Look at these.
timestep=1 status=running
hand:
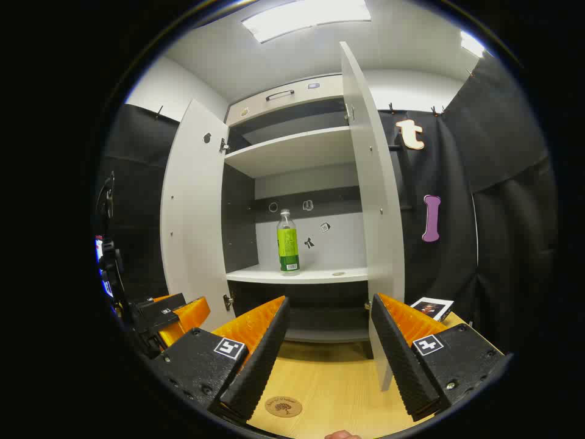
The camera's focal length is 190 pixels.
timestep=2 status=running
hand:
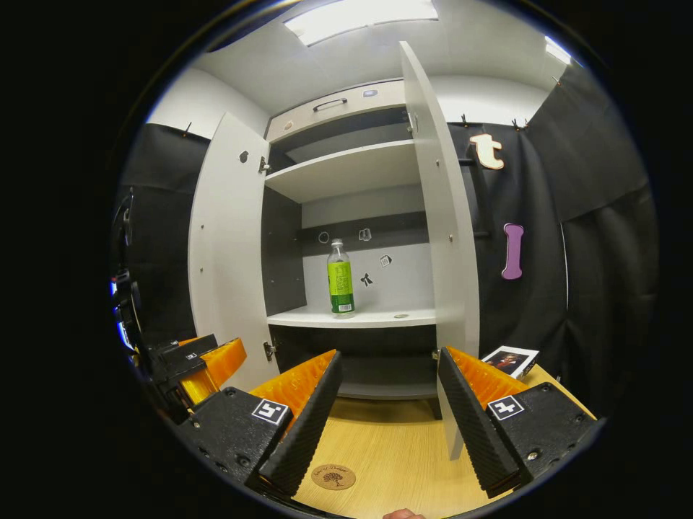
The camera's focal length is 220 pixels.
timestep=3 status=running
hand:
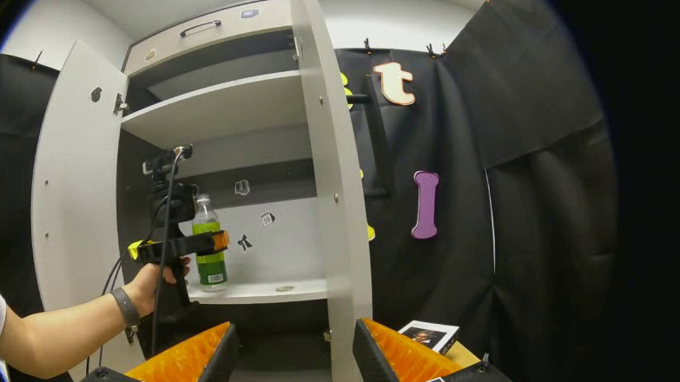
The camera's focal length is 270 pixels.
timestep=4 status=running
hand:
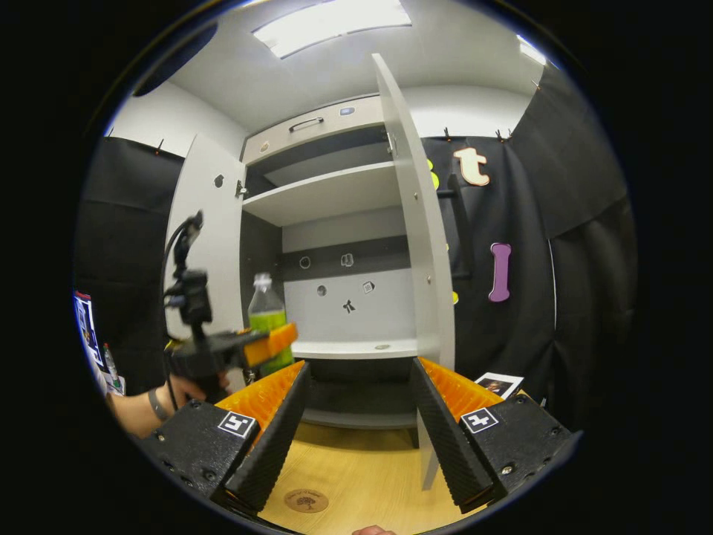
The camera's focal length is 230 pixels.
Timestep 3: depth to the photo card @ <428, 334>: 0.513 meters
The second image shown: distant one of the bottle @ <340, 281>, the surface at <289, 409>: the bottle @ <340, 281>
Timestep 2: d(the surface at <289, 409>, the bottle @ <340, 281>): 0.468 meters
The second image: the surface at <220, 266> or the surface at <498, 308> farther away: the surface at <498, 308>
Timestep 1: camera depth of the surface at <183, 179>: 0.448 meters
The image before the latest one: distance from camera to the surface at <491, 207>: 1.008 meters
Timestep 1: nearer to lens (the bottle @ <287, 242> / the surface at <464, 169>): the bottle @ <287, 242>
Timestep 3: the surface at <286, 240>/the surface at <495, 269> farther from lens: the surface at <495, 269>
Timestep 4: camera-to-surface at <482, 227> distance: 0.852 meters
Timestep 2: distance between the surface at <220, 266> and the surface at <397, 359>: 0.624 meters
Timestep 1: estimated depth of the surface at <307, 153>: 0.640 meters
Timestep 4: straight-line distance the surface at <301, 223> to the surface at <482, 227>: 0.756 meters
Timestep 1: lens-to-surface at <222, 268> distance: 0.589 meters
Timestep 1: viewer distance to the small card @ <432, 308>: 0.388 meters
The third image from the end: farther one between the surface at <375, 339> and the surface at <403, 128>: the surface at <375, 339>
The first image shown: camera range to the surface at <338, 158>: 0.682 meters
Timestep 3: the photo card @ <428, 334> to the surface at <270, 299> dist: 0.402 meters
